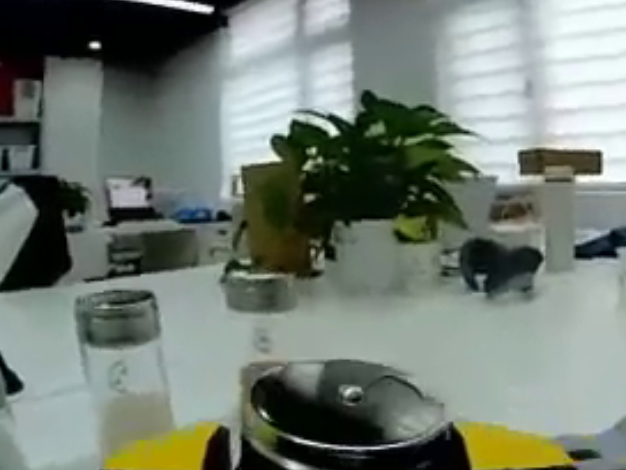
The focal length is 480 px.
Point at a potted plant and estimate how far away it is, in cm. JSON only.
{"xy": [378, 167], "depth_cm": 81.9}
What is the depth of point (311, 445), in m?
0.085
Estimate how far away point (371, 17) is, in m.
2.935
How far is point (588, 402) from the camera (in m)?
0.347
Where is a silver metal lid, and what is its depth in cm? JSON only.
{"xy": [123, 316], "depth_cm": 25.7}
